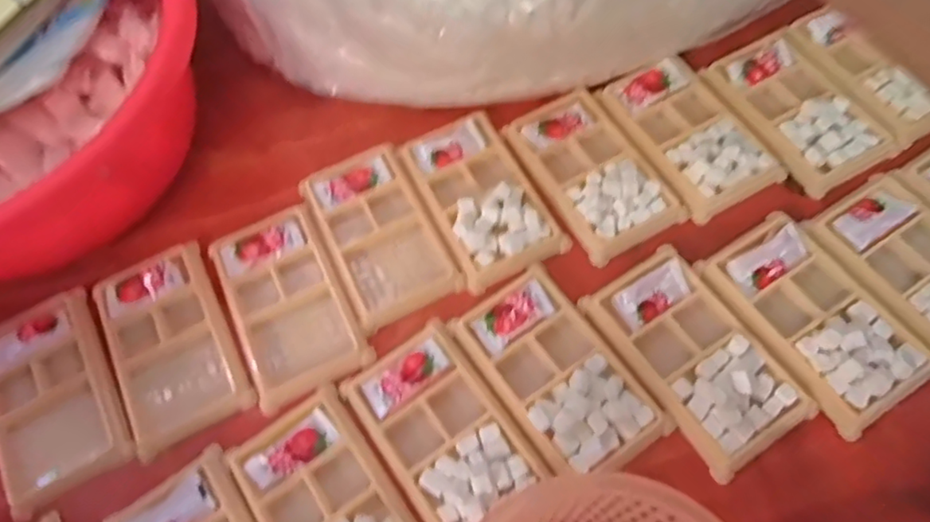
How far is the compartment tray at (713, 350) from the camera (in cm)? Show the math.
Opposite edges: (629, 270), (768, 447)
Physical size ~ 14.3 cm
Size in pixels = sqrt((768 - 629)**2 + (447 - 270)**2) = 225 px
Focal length ~ 590 px
Depth = focal length * physical size / size in pixels = 590 * 14.3 / 225 = 37.5 cm
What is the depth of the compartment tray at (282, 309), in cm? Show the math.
Opposite edges: (242, 229), (317, 387)
Physical size ~ 12.4 cm
Size in pixels = sqrt((317 - 242)**2 + (387 - 229)**2) = 175 px
Depth = focal length * physical size / size in pixels = 590 * 12.4 / 175 = 41.8 cm
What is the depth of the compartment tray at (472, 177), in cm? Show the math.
Opposite edges: (445, 125), (521, 270)
Physical size ~ 12.3 cm
Size in pixels = sqrt((521 - 445)**2 + (270 - 125)**2) = 164 px
Depth = focal length * physical size / size in pixels = 590 * 12.3 / 164 = 44.2 cm
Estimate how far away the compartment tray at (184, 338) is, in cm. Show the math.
Opposite edges: (132, 265), (197, 431)
Physical size ~ 12.4 cm
Size in pixels = sqrt((197 - 132)**2 + (431 - 265)**2) = 178 px
Depth = focal length * physical size / size in pixels = 590 * 12.4 / 178 = 41.1 cm
